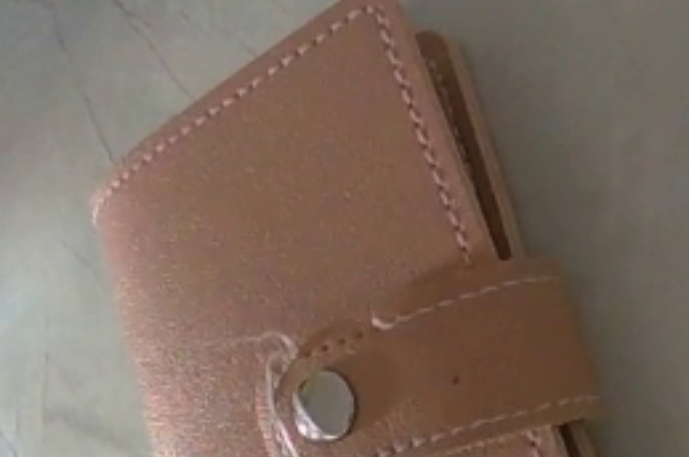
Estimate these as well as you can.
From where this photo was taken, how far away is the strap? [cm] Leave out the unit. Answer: 13.6
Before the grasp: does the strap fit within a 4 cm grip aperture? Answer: yes
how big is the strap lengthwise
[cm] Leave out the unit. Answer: 4.6
